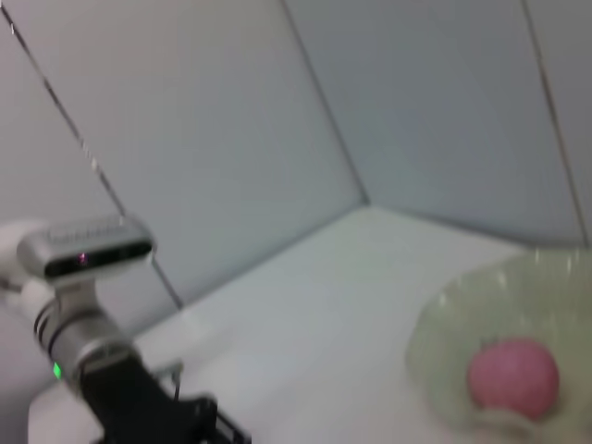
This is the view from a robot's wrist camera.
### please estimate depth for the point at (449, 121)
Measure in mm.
659

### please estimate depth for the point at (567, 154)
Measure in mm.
542

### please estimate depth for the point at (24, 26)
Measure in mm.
711

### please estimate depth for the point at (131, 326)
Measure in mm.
846

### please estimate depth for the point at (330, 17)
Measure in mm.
743

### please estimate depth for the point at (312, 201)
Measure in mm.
919

